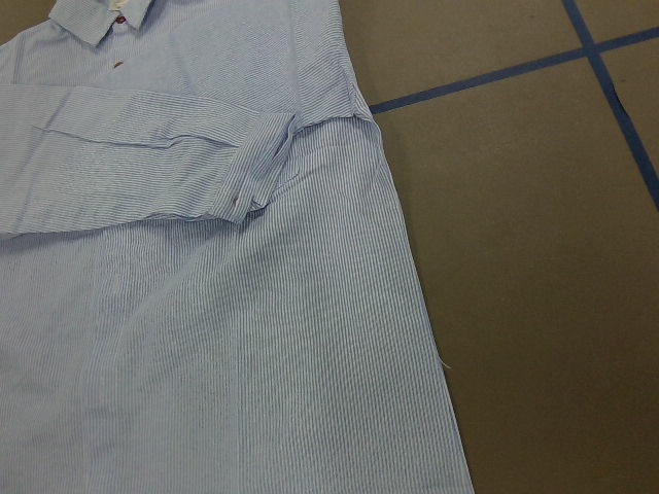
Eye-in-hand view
(1) Find the distance between the spot at pixel (483,131) and the camera.
Solution: 15.6 inches.
(2) From where this photo was taken, how far away is the spot at pixel (197,199)?
Solution: Approximately 16.5 inches.
(3) Please tell me the depth of the spot at pixel (460,204) as seen from the camera.
Solution: Its depth is about 14.9 inches.
(4) Can you measure the spot at pixel (483,131) to the spot at pixel (531,102)?
Solution: About 1.8 inches.
